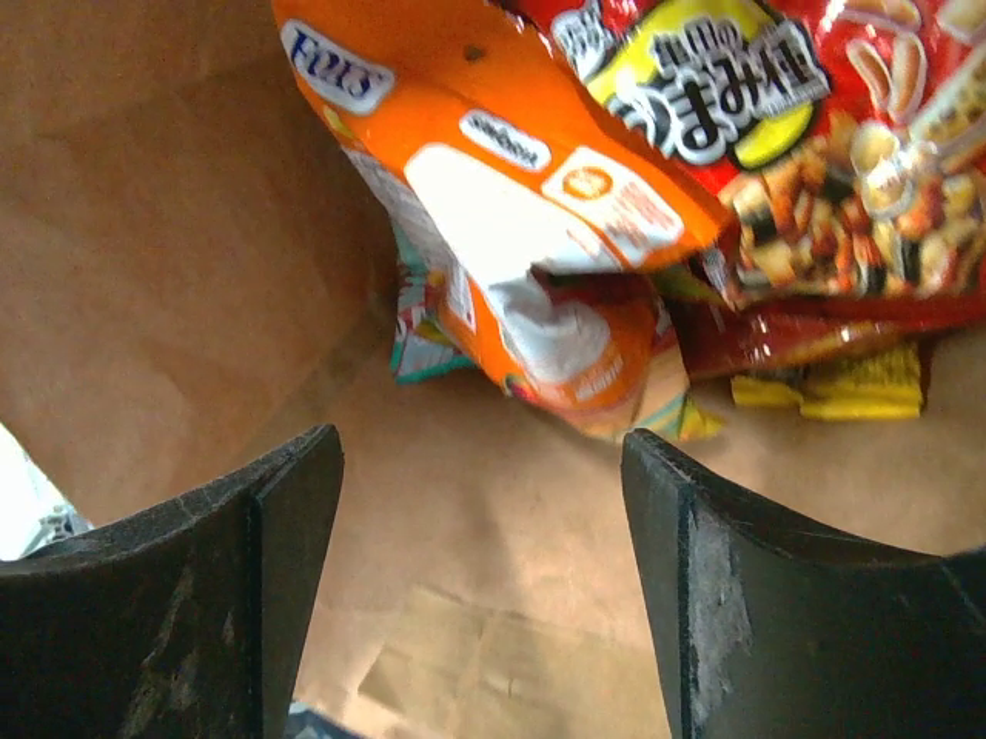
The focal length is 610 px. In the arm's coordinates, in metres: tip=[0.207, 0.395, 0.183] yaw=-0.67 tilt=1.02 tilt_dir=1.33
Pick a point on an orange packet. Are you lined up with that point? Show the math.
Orange packet: pixel (509, 216)
Where the gripper would land, going straight down: (574, 421)
Offset right in the image ~ 0.014 m (measured in the arm's xy plane; from this camera angle, the point appears left of the landing spot)
Offset up in the image ~ 0.048 m
Image right, in the arm's axes = (cos(yaw), sin(yaw)) = (cos(-0.67), sin(-0.67)) = (0.784, -0.621)
Image up, in the arm's axes = (-sin(yaw), cos(yaw)) = (0.621, 0.784)
Move = offset right * image right + offset up * image up = 0.014 * (0.784, -0.621) + 0.048 * (0.621, 0.784) = (0.041, 0.029) m
New position = tip + move = (0.207, 0.395) + (0.041, 0.029) = (0.248, 0.424) m
Distance to move = sqrt(0.041**2 + 0.029**2) = 0.050 m
Lined up (within 0.02 m)? 0.050 >= 0.02, so no
